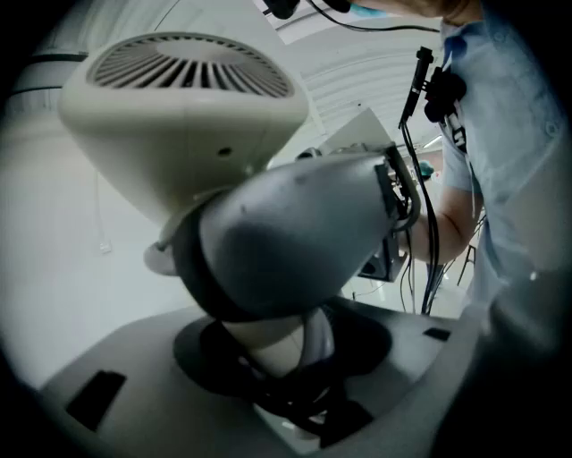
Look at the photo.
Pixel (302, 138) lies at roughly 2.036 metres from the camera.
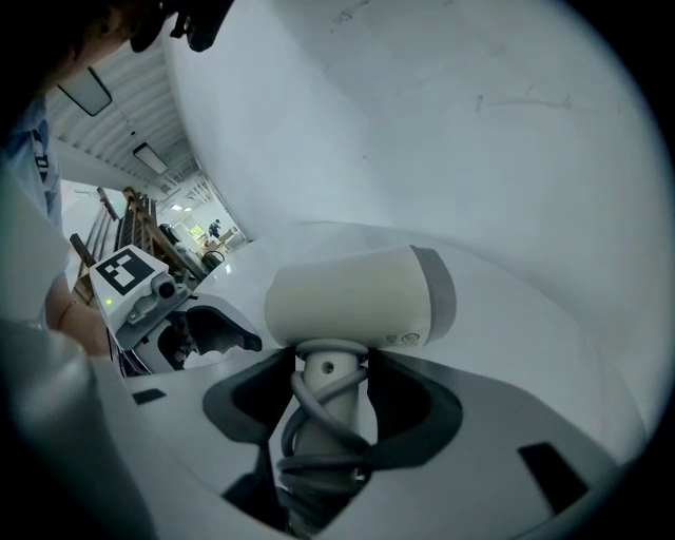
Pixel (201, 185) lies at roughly 3.087 metres from the camera.
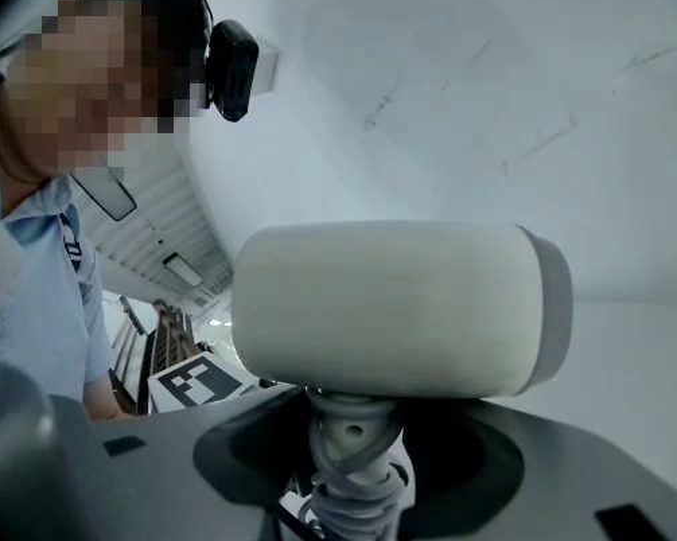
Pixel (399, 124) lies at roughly 0.202 metres from the camera.
